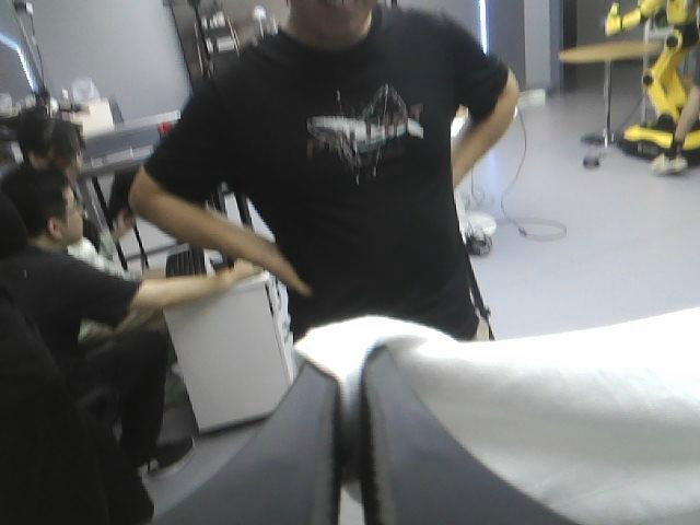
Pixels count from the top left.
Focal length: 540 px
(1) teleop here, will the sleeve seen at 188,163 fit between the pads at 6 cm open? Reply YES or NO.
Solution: NO
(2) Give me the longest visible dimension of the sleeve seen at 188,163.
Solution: 15.4 cm
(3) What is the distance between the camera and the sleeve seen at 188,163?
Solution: 85.9 cm
